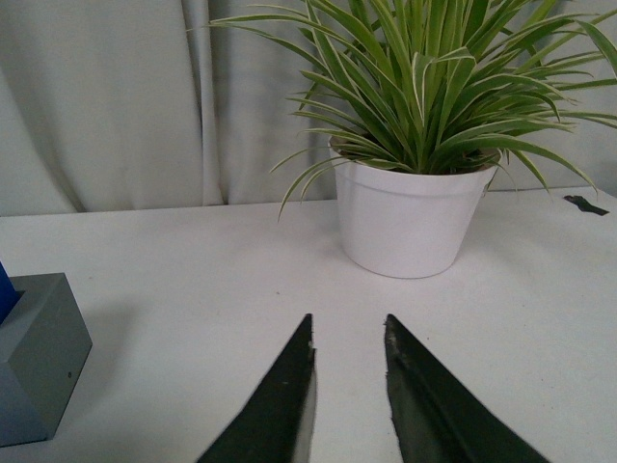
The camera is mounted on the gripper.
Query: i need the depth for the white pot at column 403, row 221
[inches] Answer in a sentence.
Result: Relative to the camera, the white pot at column 403, row 221 sits at a depth of 15.1 inches.
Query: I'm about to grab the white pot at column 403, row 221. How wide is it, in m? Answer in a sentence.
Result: Width-wise, the white pot at column 403, row 221 comes in at 0.139 metres.
